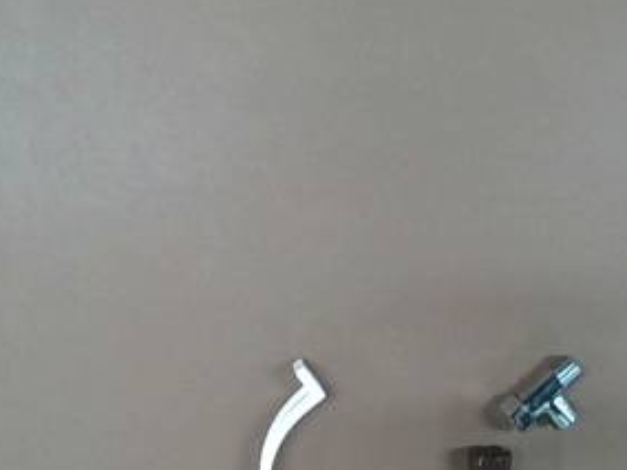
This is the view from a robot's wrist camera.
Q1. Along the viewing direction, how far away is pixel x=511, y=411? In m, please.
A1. Maybe 0.571 meters.

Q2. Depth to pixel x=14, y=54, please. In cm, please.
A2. Approximately 56.7 centimeters.

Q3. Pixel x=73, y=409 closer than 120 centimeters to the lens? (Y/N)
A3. Y.

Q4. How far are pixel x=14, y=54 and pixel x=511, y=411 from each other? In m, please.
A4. It comes to 0.403 meters.

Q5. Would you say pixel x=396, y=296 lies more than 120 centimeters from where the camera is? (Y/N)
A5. N.

